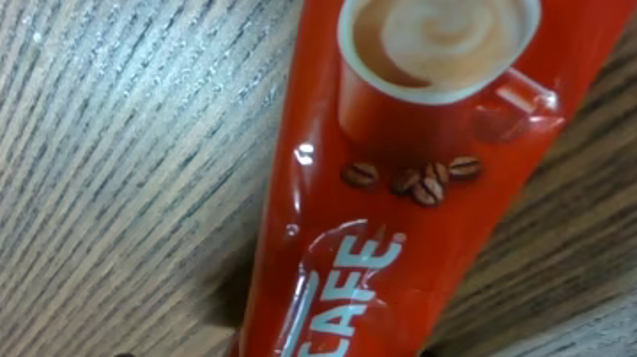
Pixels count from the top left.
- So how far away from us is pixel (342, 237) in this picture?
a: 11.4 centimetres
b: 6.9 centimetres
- b: 6.9 centimetres
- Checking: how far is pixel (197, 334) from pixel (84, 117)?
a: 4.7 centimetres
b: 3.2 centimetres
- a: 4.7 centimetres
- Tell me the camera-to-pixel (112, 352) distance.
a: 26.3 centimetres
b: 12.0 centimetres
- b: 12.0 centimetres
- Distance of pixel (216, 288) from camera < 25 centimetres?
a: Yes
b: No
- a: Yes
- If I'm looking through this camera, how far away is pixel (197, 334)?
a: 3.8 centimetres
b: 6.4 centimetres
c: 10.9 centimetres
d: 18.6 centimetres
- c: 10.9 centimetres
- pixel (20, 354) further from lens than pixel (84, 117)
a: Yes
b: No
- a: Yes
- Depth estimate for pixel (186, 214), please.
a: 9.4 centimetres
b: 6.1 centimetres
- a: 9.4 centimetres
